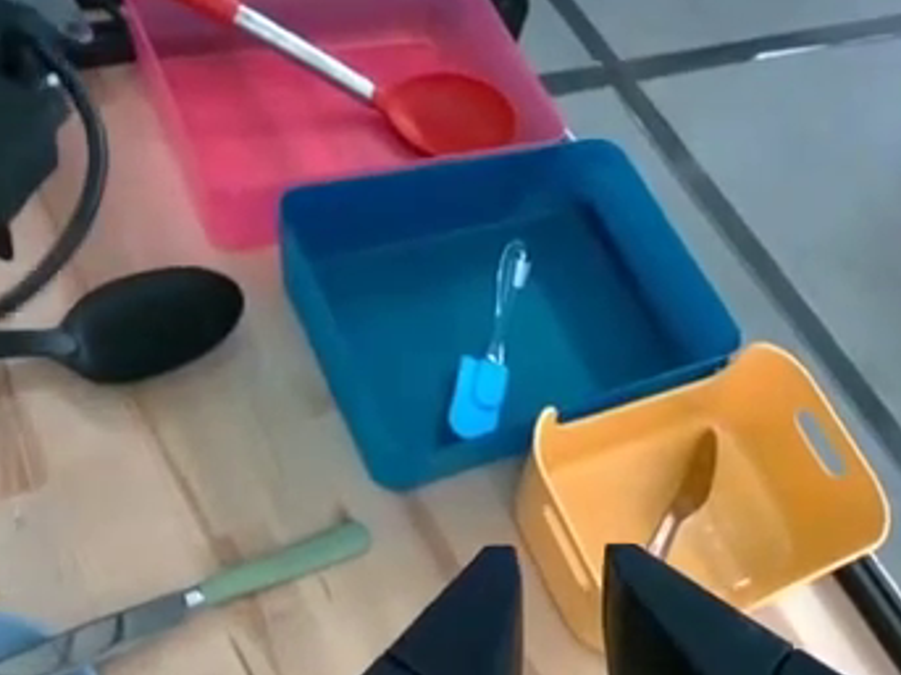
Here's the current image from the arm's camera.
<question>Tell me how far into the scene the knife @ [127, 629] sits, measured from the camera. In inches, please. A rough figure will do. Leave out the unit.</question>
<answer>16</answer>
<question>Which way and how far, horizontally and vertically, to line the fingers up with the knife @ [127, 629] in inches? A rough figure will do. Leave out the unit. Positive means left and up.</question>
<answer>+7, -7</answer>
